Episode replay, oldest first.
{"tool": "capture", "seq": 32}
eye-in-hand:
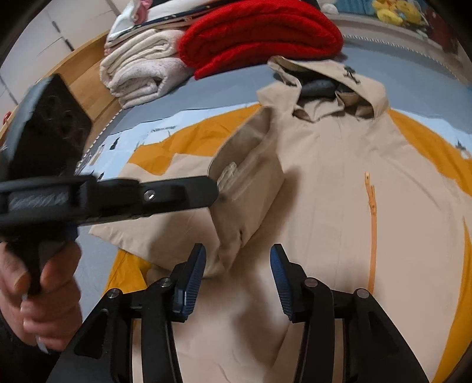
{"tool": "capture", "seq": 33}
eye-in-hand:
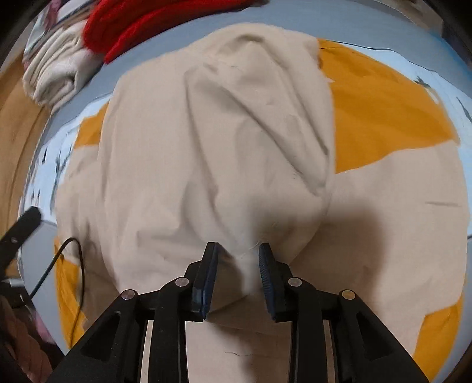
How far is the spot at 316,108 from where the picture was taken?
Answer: around 11.4 cm
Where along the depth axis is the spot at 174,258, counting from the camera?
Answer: around 12.4 cm
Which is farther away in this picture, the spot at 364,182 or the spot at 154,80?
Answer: the spot at 154,80
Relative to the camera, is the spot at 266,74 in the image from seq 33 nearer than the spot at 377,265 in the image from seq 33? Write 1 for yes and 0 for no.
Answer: 0
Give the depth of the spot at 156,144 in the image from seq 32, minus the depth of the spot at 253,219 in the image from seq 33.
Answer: 26.0 cm
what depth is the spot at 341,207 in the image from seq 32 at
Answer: around 18.1 cm
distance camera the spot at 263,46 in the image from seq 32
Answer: around 42.0 cm
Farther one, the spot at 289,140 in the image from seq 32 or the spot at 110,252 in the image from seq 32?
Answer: the spot at 110,252 in the image from seq 32
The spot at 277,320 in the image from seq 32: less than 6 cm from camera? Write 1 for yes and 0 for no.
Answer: 0
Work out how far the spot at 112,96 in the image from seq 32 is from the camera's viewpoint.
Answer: around 80.0 cm
